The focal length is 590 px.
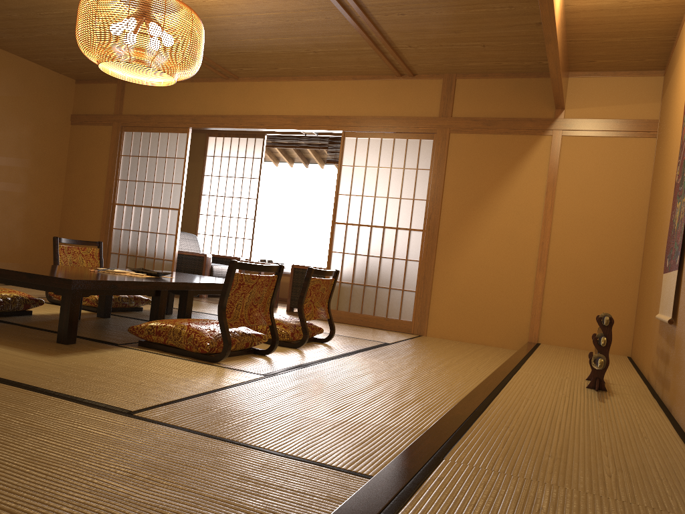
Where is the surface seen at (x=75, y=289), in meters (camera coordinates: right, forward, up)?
(-1.35, 3.01, -0.10)

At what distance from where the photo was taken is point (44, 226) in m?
7.25

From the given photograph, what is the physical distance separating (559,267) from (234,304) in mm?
3219

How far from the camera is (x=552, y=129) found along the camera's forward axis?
5252 millimetres

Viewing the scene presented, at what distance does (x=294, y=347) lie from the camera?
3903 millimetres

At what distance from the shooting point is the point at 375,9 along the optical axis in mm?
4419

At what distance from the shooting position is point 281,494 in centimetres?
148

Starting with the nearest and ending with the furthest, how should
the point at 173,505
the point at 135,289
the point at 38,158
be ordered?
1. the point at 173,505
2. the point at 135,289
3. the point at 38,158

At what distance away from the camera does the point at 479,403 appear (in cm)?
239

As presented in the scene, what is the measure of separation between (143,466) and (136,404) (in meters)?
0.63

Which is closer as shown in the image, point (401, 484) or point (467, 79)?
point (401, 484)

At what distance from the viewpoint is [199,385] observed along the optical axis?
8.35ft

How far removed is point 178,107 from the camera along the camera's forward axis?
682 centimetres

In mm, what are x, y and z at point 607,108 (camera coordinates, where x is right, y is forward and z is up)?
(2279, 5108, 1384)

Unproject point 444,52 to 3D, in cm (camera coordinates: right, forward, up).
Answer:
(88, 511, 186)

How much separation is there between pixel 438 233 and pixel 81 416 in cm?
417

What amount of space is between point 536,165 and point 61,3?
170 inches

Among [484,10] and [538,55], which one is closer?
[484,10]

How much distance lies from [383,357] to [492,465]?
2.39 meters

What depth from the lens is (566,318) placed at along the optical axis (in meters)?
5.17

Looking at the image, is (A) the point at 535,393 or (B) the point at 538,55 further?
(B) the point at 538,55

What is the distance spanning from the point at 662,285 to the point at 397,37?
9.38 feet

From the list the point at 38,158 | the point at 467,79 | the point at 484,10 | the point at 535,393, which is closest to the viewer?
the point at 535,393
